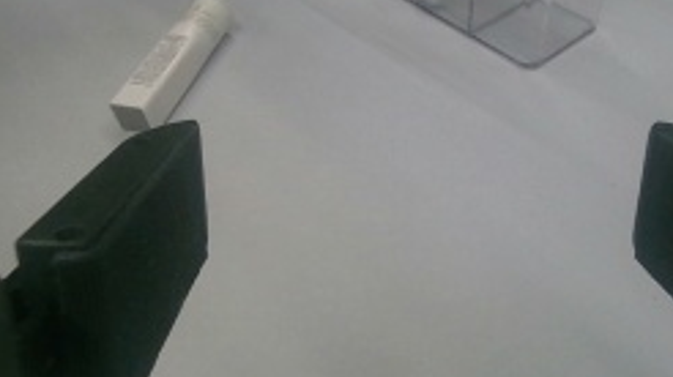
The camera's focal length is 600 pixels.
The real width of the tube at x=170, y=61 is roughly 2.4 centimetres.
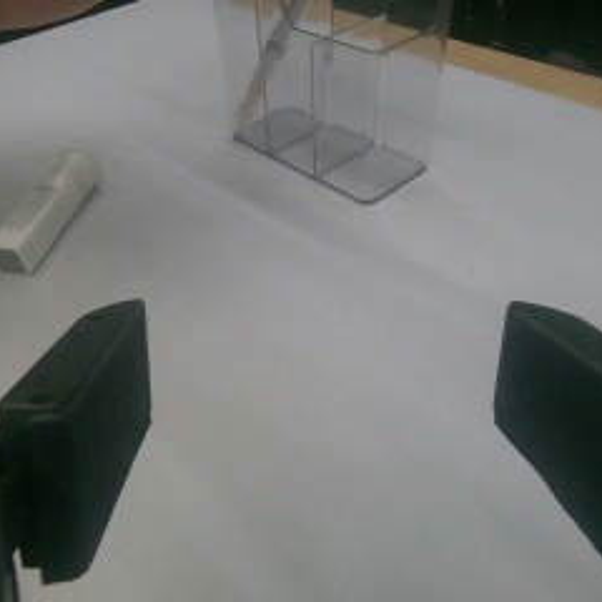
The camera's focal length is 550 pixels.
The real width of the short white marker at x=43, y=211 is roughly 2.5 centimetres.
